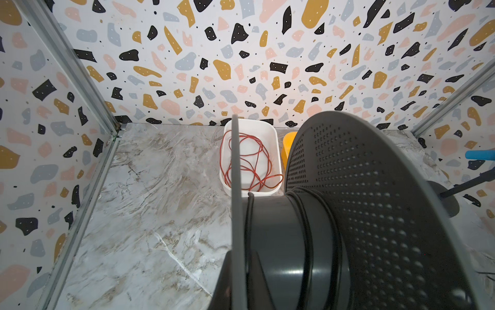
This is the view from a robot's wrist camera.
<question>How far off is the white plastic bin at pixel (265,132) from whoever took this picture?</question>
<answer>570 mm</answer>
